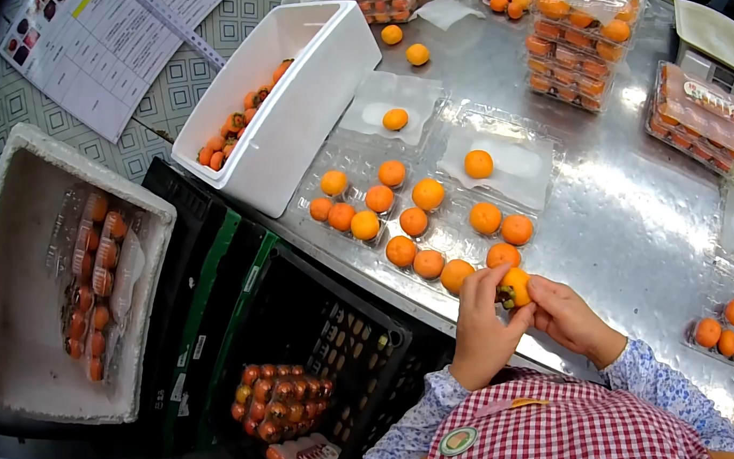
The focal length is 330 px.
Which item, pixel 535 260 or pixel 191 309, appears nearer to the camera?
pixel 535 260

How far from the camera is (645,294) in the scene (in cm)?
38.8

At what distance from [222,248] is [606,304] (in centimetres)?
67.3

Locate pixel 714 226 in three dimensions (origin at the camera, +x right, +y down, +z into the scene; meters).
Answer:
(0.624, -0.014, 0.343)

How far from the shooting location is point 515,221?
46.9 cm

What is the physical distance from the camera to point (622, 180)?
0.455 meters

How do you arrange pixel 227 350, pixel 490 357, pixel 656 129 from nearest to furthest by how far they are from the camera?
pixel 490 357 < pixel 656 129 < pixel 227 350

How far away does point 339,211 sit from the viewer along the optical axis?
603mm

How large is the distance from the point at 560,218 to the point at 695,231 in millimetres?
282

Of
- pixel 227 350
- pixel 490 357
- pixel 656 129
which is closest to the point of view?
pixel 490 357

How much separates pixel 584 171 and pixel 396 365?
1.528 ft

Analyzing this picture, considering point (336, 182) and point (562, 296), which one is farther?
point (336, 182)

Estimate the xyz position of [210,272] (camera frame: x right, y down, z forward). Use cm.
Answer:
(-29.9, 7.5, 56.3)

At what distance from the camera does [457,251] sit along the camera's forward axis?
0.532 metres

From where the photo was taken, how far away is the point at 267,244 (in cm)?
65.6

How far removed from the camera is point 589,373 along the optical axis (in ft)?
1.275

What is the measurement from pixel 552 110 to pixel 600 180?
0.182 m

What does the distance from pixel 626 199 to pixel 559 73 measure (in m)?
0.264

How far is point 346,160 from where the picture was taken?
683 millimetres

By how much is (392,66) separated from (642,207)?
0.640 m

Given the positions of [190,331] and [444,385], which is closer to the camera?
[444,385]

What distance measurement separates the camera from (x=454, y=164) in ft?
1.849

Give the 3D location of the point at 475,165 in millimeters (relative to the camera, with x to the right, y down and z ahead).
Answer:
(181, -111, 530)
